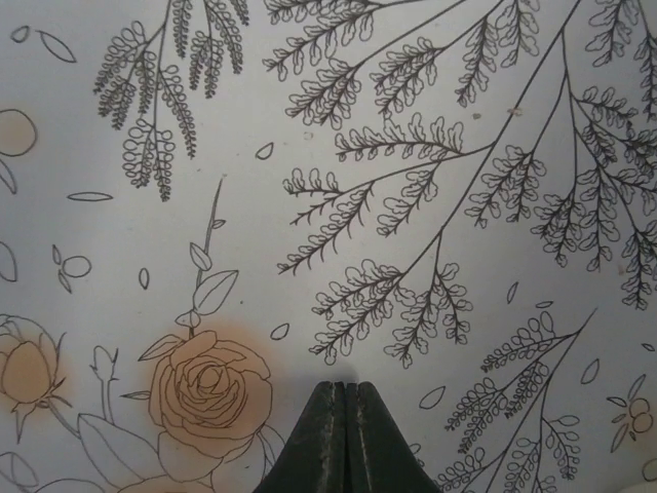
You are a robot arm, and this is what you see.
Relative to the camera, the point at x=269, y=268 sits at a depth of 93 millimeters.
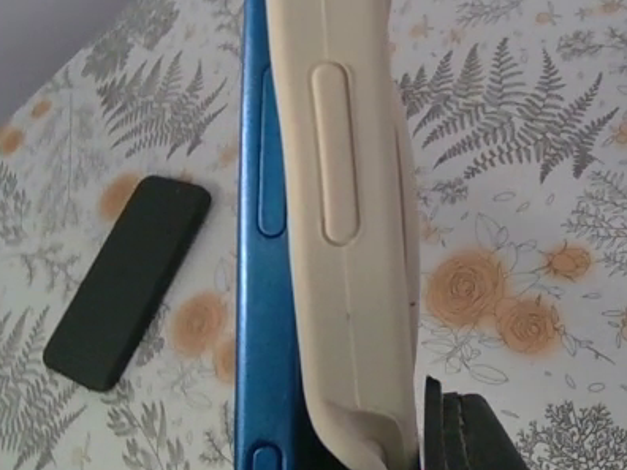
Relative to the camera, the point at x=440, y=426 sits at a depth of 81 millimeters.
